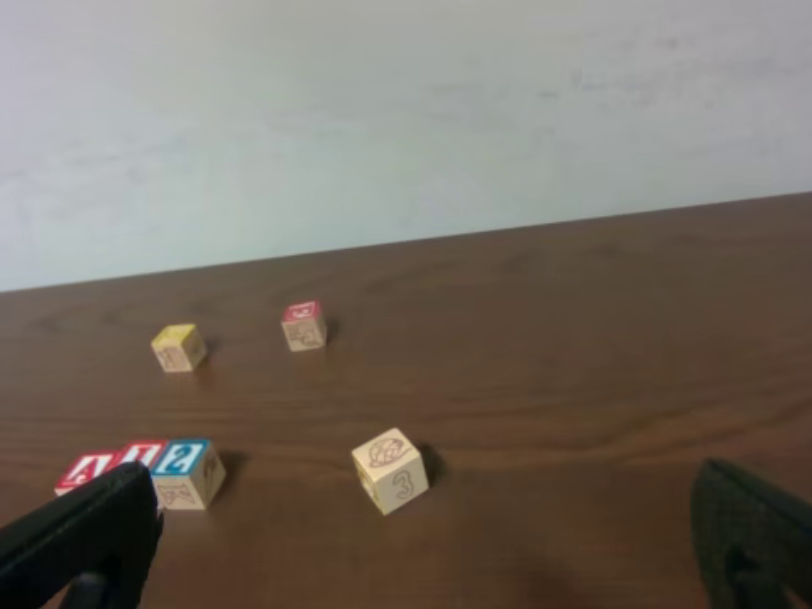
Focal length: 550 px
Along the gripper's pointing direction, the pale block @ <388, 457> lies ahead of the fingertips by 17 cm.
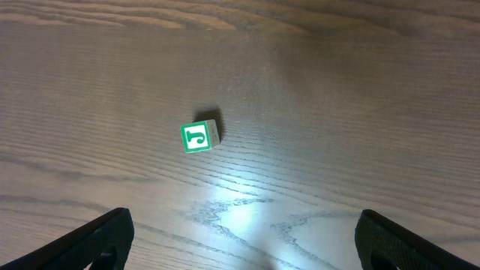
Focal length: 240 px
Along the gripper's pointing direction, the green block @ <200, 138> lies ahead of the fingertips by 15 cm.
